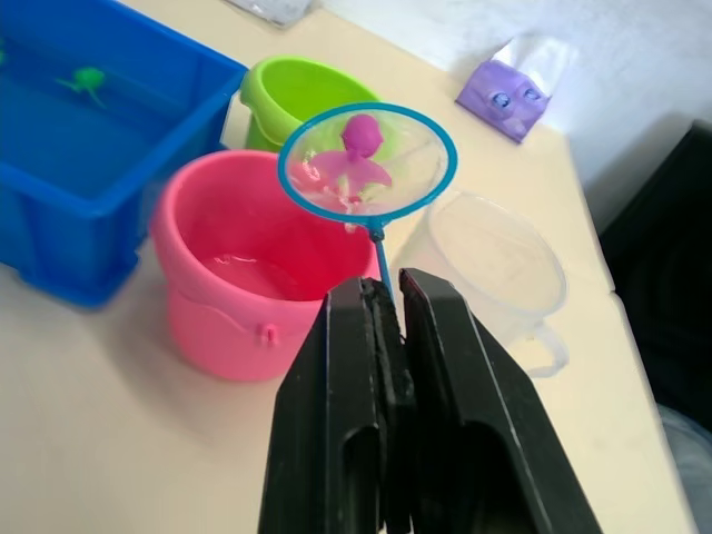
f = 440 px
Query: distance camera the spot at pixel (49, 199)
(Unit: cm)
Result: ~18.7 cm.
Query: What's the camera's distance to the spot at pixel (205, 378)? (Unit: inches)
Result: ~9.9 in.
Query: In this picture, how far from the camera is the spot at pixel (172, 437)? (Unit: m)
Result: ~0.224 m.
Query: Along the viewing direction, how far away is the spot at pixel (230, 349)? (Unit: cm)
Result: ~21.2 cm.
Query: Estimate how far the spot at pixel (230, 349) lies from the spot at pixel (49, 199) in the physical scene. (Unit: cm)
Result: ~10.4 cm.
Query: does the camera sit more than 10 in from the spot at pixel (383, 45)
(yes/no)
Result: Yes.
